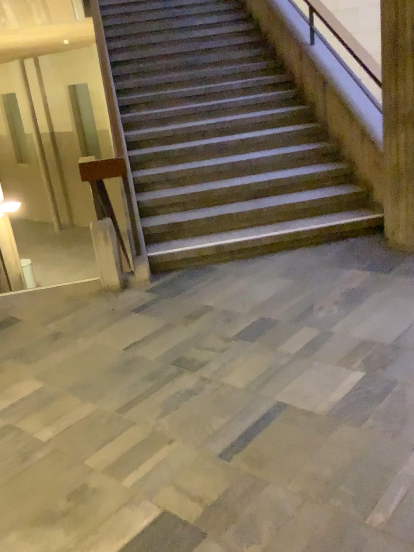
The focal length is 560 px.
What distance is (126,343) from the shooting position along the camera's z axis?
3.27 m

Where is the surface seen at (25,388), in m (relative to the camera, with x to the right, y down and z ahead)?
(-0.95, 0.59, 2.91)

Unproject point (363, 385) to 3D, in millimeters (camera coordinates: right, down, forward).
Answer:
(705, 497, 2546)

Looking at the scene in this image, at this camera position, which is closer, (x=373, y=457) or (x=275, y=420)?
(x=373, y=457)

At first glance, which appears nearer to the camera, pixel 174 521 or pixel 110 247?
pixel 174 521

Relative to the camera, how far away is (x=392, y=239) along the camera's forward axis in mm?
4192

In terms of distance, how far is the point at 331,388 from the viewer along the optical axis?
101 inches

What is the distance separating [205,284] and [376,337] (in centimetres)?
143

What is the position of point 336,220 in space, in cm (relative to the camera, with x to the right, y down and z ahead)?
(106, -45, 459)

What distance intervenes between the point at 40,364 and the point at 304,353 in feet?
4.80

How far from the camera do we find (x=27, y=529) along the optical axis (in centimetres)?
195

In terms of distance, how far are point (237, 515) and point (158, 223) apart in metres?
3.10

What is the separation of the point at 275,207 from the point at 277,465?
2.96m

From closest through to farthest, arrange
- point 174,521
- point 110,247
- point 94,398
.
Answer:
1. point 174,521
2. point 94,398
3. point 110,247

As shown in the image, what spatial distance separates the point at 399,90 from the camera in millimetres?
3733

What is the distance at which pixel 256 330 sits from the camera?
10.6ft

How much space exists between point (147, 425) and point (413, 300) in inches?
70.6

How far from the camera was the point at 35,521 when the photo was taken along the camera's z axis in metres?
1.98

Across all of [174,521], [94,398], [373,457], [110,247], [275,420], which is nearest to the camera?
[174,521]

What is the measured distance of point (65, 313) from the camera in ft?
12.6

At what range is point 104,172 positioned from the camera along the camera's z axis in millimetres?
3955

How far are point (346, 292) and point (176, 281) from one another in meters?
1.26

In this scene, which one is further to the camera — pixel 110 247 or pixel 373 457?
pixel 110 247
